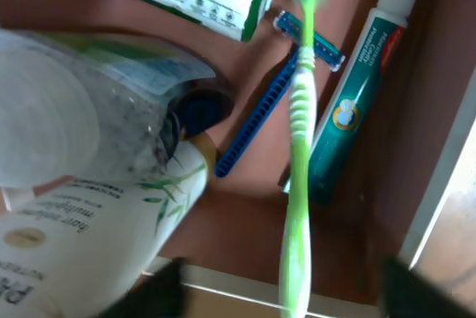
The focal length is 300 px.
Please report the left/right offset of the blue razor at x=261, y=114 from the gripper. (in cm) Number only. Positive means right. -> -1.1
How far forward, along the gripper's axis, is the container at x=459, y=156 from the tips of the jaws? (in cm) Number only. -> 2.3
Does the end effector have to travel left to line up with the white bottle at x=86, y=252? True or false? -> true
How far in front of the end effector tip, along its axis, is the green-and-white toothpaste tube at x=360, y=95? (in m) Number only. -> 0.096
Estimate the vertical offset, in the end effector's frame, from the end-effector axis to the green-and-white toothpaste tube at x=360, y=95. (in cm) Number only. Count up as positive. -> 3.4
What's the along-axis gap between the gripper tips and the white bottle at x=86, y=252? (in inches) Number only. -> 0.3
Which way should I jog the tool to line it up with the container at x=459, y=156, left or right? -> right
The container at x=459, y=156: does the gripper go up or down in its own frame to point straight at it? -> up
